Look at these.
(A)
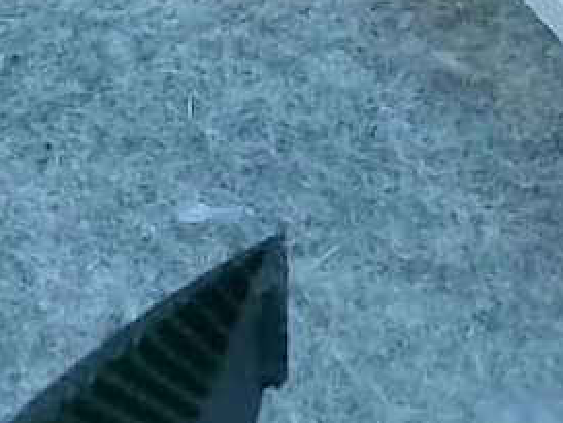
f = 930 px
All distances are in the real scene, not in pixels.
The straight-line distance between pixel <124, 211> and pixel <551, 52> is 9.5 cm.
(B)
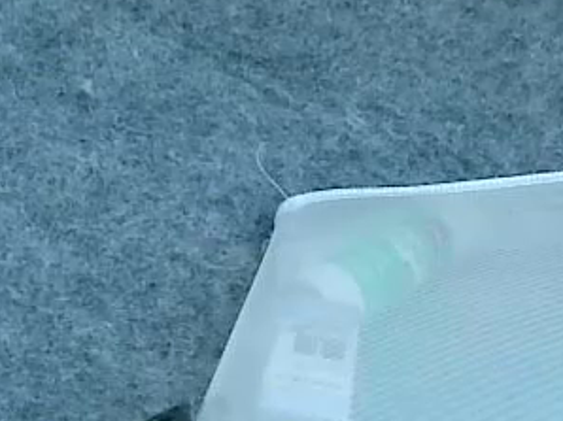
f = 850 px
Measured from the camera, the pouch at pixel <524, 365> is 23.7 cm away.
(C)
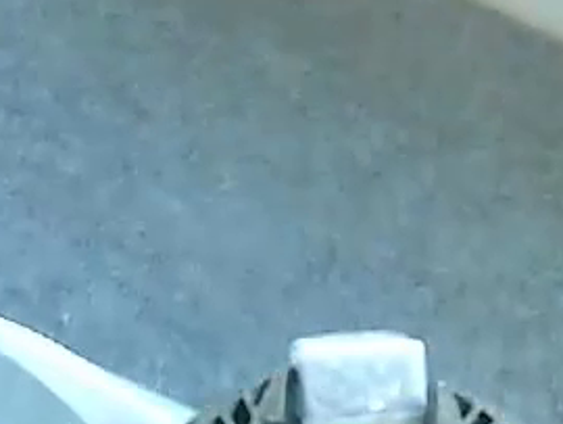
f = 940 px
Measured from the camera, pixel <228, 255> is 48.1 cm away.
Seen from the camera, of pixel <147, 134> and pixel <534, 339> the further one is pixel <147, 134>.
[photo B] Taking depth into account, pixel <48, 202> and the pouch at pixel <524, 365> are 15.1 cm apart.
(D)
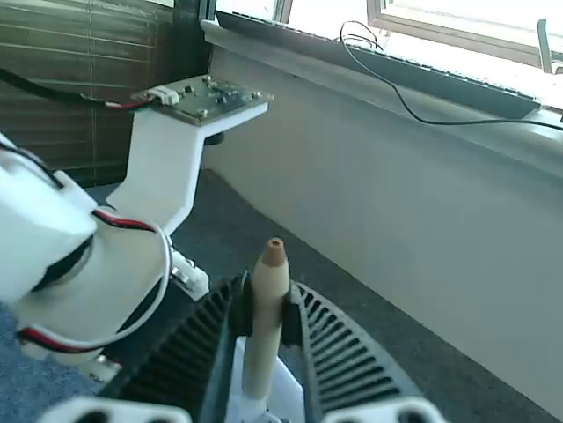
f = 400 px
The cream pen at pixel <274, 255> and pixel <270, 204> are 52.6 cm apart.
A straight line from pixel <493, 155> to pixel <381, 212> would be 14.9 cm long.
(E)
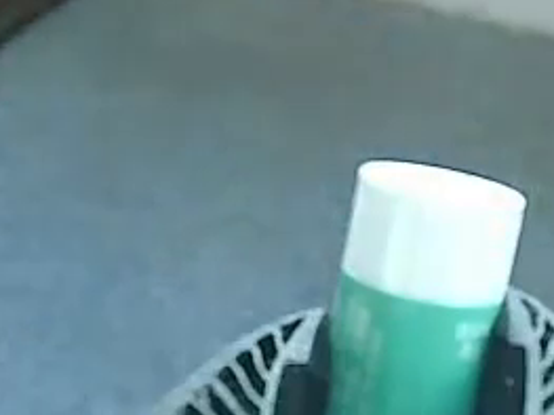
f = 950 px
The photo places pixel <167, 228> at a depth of 51.2 cm.
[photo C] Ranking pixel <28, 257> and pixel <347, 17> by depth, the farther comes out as pixel <347, 17>.
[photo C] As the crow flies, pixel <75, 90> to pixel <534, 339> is 30.4 cm.
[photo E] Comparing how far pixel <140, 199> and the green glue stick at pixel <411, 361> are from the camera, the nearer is the green glue stick at pixel <411, 361>.
